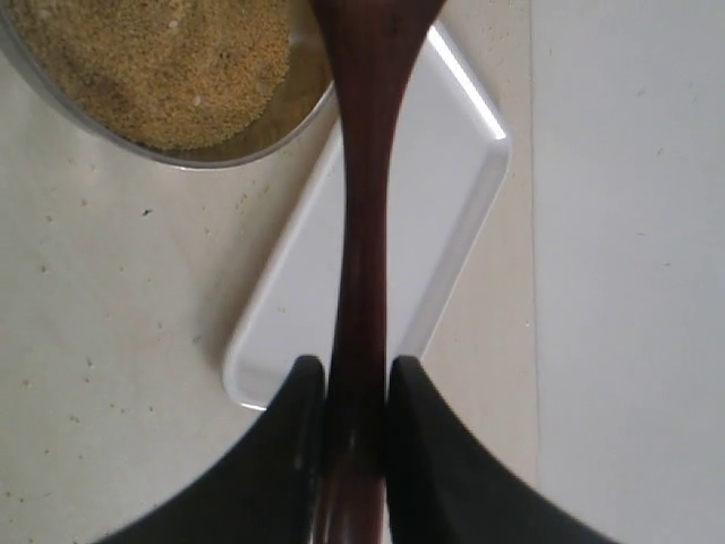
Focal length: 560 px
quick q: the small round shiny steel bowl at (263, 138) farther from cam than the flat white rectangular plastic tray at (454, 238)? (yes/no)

no

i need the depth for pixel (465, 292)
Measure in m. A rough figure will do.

0.49 m

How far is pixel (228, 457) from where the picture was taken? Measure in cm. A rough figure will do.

8 cm

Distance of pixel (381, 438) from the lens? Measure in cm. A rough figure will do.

10 cm

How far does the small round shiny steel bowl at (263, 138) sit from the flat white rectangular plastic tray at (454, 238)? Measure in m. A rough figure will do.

0.26 m

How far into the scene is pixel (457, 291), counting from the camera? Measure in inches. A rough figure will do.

19 in

